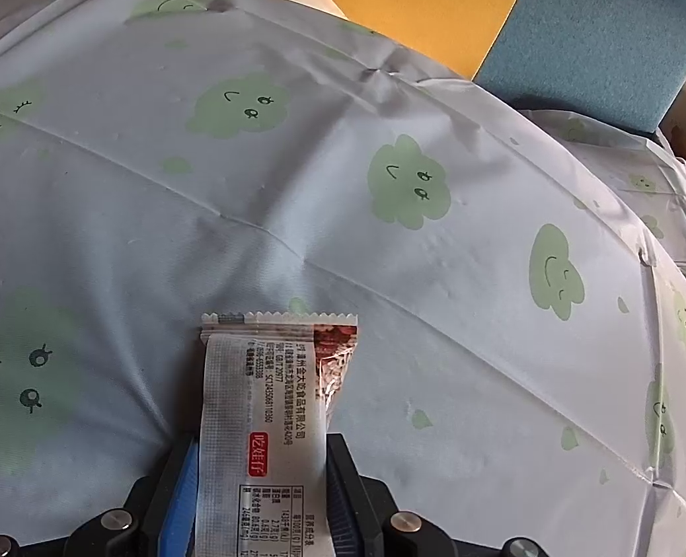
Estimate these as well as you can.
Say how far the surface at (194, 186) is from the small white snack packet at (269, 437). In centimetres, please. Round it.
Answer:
Roughly 11 centimetres.
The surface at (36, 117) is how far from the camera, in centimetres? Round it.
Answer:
The depth is 15 centimetres.
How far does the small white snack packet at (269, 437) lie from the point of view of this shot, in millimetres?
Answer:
That's 105 millimetres.
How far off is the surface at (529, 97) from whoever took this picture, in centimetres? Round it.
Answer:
About 70 centimetres.
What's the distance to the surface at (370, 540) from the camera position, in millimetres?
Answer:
68 millimetres or so.
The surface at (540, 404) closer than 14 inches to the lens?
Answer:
Yep
